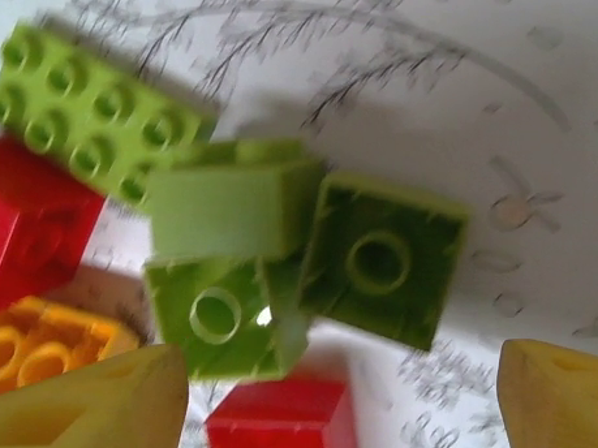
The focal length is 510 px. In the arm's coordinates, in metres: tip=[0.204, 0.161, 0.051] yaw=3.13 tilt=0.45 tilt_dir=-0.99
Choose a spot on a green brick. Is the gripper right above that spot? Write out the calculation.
Green brick: pixel (235, 321)
Going straight down, the gripper lands at: (364, 327)
Error right in the picture ≈ -0.033 m
Error up in the picture ≈ -0.002 m
Picture right, in the arm's axes = (cos(yaw), sin(yaw)) = (cos(3.13), sin(3.13)) = (-1.000, 0.012)
Picture up, in the arm's axes = (-sin(yaw), cos(yaw)) = (-0.012, -1.000)
Move = error right × picture right + error up × picture up = -0.033 × (-1.000, 0.012) + (-0.002) × (-0.012, -1.000) = (0.033, 0.002) m
Target = tip + move = (0.204, 0.161) + (0.033, 0.002) = (0.237, 0.163) m
Distance to move = √(0.033² + 0.002²) = 0.033 m
Lined up (within 0.02 m)? 0.033 ≥ 0.02, so no
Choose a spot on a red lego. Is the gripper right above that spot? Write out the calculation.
Red lego: pixel (287, 431)
Going straight down, the gripper lands at: (364, 327)
Error right in the picture ≈ -0.019 m
Error up in the picture ≈ -0.025 m
Picture right, in the arm's axes = (cos(yaw), sin(yaw)) = (cos(3.13), sin(3.13)) = (-1.000, 0.012)
Picture up, in the arm's axes = (-sin(yaw), cos(yaw)) = (-0.012, -1.000)
Move = error right × picture right + error up × picture up = -0.019 × (-1.000, 0.012) + (-0.025) × (-0.012, -1.000) = (0.019, 0.025) m
Target = tip + move = (0.204, 0.161) + (0.019, 0.025) = (0.223, 0.186) m
Distance to move = √(0.019² + 0.025²) = 0.031 m
Lined up (within 0.02 m)? 0.031 ≥ 0.02, so no
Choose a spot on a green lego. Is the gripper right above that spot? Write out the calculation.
Green lego: pixel (386, 244)
Going straight down, the gripper lands at: (364, 327)
Error right in the picture ≈ 0.004 m
Error up in the picture ≈ 0.018 m
Picture right, in the arm's axes = (cos(yaw), sin(yaw)) = (cos(3.13), sin(3.13)) = (-1.000, 0.012)
Picture up, in the arm's axes = (-sin(yaw), cos(yaw)) = (-0.012, -1.000)
Move = error right × picture right + error up × picture up = 0.004 × (-1.000, 0.012) + 0.018 × (-0.012, -1.000) = (-0.004, -0.018) m
Target = tip + move = (0.204, 0.161) + (-0.004, -0.018) = (0.200, 0.143) m
Distance to move = √((-0.004)² + (-0.018)²) = 0.018 m
Lined up (within 0.02 m)? 0.018 < 0.02, so yes
